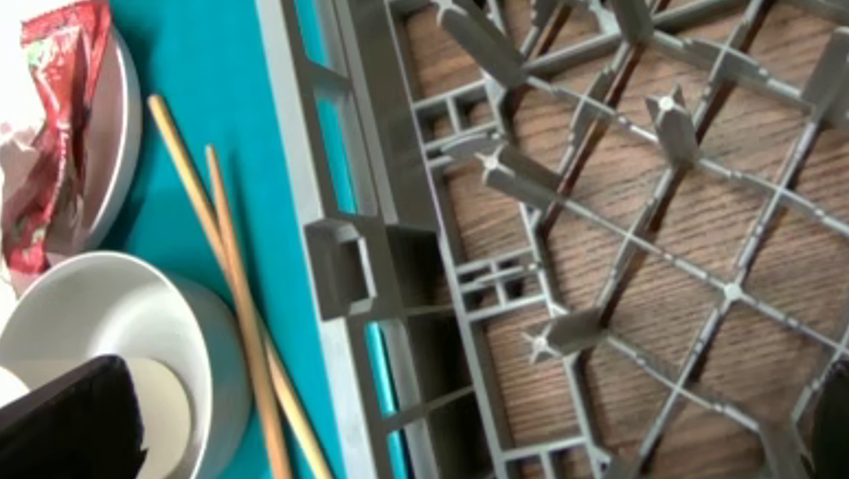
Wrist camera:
Taking image rows numbered from the top, is the row of the chopstick located at (x=290, y=403) minus the row of the red wrapper located at (x=66, y=34) positive or negative? -> Positive
After rotating the frame by 180°, which direction from the red wrapper located at (x=66, y=34), left or right, would you look to find the chopstick located at (x=290, y=403)? -> Left
If you walked around to the far side and faced the camera, would the chopstick located at (x=290, y=403) be on your right or left relative to the red wrapper located at (x=66, y=34)? -> Left
